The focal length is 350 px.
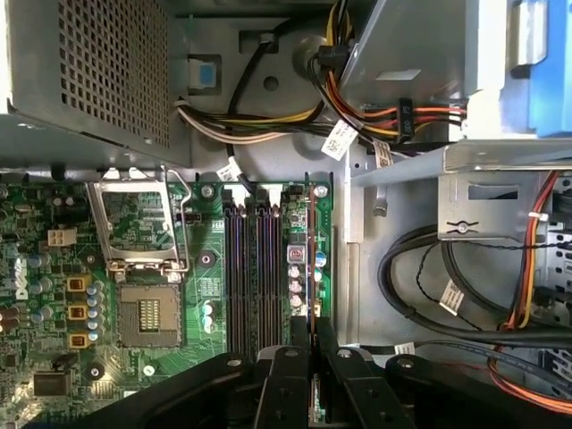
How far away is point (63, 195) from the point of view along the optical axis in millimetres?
225

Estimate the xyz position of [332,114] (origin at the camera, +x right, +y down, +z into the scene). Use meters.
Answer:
(0.030, -0.067, 0.228)

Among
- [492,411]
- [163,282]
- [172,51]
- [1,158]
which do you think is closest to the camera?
[492,411]

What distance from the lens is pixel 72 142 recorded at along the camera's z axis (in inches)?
4.83

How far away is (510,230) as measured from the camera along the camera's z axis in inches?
7.15

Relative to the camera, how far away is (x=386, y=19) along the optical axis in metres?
0.11

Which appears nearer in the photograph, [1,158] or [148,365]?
[1,158]

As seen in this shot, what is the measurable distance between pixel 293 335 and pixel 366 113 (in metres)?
0.13

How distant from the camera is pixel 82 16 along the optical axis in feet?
0.36

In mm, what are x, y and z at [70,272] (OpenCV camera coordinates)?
(-140, 35, 226)

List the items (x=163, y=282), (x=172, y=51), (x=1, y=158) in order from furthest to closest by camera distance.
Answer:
(x=163, y=282), (x=172, y=51), (x=1, y=158)

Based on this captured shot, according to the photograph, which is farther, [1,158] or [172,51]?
[172,51]

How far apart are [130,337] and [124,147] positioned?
0.14 metres

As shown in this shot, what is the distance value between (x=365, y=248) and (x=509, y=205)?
9.0 cm

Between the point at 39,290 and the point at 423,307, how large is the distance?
0.833 ft

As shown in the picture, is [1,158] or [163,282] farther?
[163,282]

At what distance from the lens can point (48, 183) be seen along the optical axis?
0.23 m

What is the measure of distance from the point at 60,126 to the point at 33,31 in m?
0.02

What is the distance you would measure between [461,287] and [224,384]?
0.17 m

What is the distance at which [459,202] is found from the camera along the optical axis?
182 millimetres

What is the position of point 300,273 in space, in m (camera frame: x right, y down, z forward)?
(0.009, 0.035, 0.220)

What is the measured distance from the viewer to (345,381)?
9.8 cm

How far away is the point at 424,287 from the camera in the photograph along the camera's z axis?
0.24 m
